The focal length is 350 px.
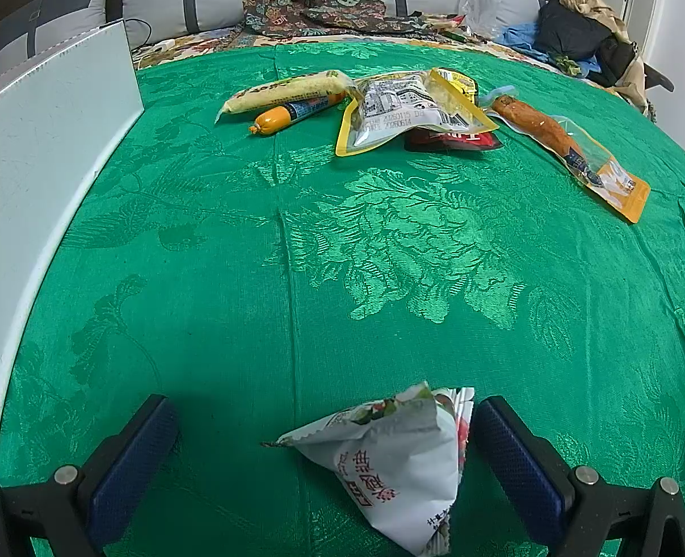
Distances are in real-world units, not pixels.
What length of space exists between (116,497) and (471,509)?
10.3 centimetres

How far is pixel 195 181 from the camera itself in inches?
7.45

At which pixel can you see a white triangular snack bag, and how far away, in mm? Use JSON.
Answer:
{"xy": [393, 471], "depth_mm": 82}

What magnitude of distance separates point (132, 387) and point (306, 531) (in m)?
0.081

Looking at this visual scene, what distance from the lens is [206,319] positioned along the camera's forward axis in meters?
0.130

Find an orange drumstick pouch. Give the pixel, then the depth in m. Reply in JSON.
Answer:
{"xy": [575, 153], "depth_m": 0.225}

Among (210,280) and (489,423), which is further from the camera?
(210,280)

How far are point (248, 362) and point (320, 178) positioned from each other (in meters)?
0.114

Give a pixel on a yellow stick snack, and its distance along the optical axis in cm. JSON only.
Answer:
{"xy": [286, 90], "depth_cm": 22.2}

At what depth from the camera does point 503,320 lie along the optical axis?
5.35 inches

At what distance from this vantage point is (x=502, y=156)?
226mm

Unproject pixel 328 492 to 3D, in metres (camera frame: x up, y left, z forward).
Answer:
(-0.065, 0.004, 0.093)

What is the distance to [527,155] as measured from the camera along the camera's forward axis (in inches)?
9.16

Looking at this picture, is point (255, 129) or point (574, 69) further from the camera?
point (574, 69)

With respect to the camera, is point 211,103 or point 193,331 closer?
point 193,331

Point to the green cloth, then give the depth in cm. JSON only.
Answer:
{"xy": [377, 260], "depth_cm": 15.3}

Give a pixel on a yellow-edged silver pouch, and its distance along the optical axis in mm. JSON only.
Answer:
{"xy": [404, 113], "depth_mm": 205}

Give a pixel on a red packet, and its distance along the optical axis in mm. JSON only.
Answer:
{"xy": [449, 139], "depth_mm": 211}

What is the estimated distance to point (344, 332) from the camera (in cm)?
13.0

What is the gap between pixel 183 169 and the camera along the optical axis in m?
0.198

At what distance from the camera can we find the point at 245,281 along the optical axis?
14.3 cm

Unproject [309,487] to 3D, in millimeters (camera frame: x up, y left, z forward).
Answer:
(-64, 10, 94)

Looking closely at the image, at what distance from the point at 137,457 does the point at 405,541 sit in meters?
0.079
